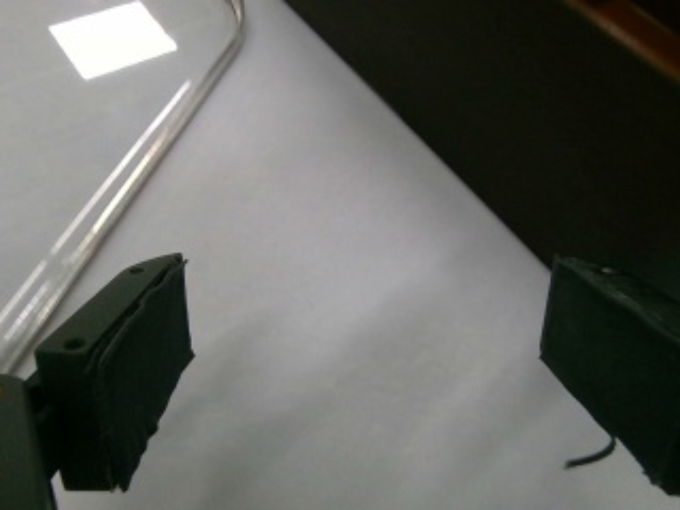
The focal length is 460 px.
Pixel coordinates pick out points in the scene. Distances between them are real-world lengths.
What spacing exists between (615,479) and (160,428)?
113 millimetres

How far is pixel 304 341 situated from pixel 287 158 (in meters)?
0.062

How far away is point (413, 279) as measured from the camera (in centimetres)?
13.5

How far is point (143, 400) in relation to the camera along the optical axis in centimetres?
7.3

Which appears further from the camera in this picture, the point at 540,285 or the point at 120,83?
the point at 120,83

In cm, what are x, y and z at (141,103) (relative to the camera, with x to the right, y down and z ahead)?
(-6.8, -5.2, 15.6)

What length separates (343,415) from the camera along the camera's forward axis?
116 mm

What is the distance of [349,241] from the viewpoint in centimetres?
13.9

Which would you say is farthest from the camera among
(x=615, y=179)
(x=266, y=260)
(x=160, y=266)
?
(x=266, y=260)

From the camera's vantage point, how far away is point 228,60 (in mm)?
169

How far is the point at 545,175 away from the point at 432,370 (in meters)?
0.060

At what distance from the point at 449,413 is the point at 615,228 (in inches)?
2.41

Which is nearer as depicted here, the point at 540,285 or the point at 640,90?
the point at 640,90

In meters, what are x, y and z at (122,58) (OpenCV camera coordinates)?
(-0.079, -0.072, 0.165)

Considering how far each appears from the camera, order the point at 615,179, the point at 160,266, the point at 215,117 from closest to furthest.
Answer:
the point at 160,266 < the point at 615,179 < the point at 215,117

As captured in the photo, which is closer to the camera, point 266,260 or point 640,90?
point 640,90

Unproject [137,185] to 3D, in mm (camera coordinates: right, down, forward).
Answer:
(-63, -21, 141)

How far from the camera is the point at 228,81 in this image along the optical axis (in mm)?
164

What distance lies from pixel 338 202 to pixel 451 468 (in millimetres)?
80

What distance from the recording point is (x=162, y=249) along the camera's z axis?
0.132 metres

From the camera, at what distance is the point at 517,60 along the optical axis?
0.112 metres

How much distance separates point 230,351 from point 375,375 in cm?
3.8

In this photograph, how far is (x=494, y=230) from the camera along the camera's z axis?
5.72 inches
